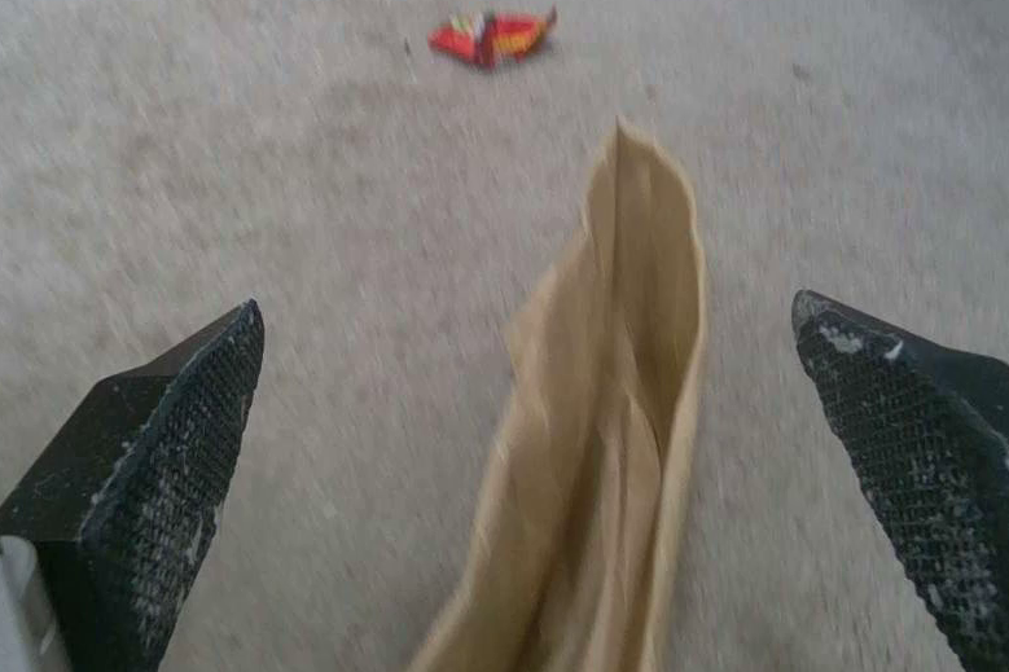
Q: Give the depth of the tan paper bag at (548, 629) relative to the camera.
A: About 19.1 cm
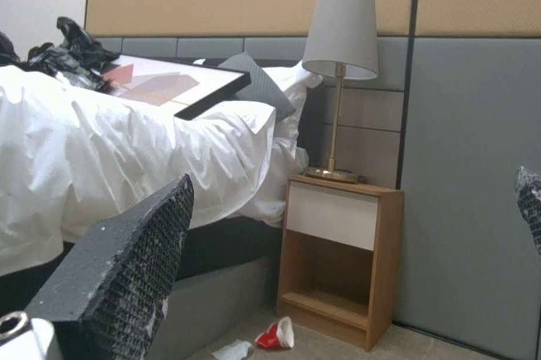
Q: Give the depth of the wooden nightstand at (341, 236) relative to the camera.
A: About 140.7 cm
